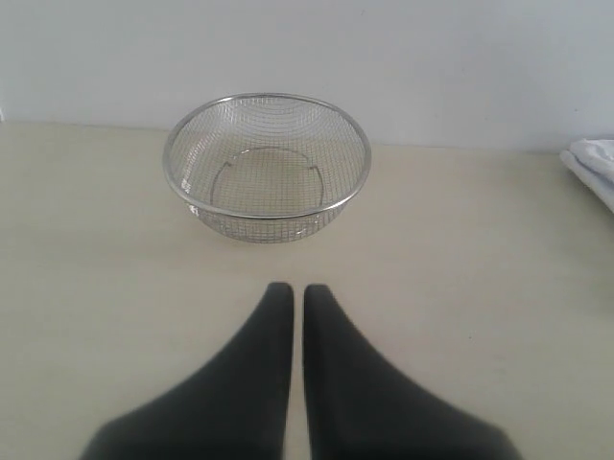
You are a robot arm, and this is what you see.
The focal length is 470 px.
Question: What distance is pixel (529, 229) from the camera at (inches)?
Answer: 20.2 in.

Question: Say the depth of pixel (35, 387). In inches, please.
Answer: 12.6 in.

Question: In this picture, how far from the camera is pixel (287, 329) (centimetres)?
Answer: 8.9 cm.

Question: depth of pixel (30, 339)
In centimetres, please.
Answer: 35.5 cm.

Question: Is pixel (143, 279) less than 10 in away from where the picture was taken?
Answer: No.

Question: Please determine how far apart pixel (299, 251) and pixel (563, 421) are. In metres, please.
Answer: 0.248 m.

